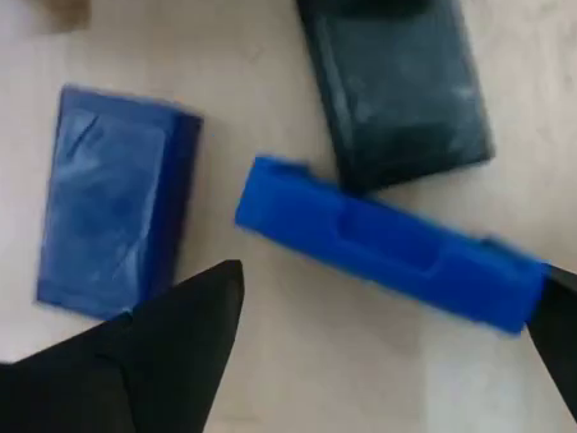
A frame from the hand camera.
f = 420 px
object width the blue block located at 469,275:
1.5 cm
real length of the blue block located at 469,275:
6.3 cm
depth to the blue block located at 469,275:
8.3 cm
